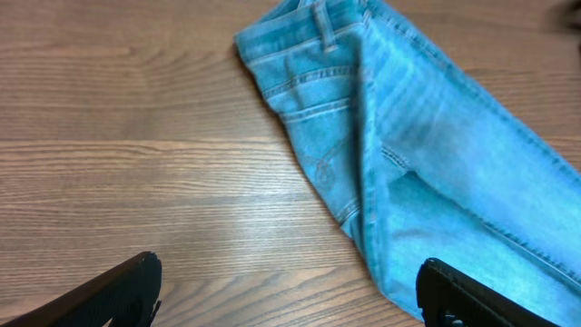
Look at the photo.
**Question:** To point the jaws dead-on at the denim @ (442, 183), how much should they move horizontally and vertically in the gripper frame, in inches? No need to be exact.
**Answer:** Right: 8 inches, down: 5 inches.

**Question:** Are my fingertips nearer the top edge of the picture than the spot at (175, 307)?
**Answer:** Yep.

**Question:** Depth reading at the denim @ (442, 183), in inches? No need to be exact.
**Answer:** Approximately 15 inches.

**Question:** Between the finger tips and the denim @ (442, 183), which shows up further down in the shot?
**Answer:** The finger tips.

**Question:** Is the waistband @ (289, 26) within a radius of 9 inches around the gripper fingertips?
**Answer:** Nope.

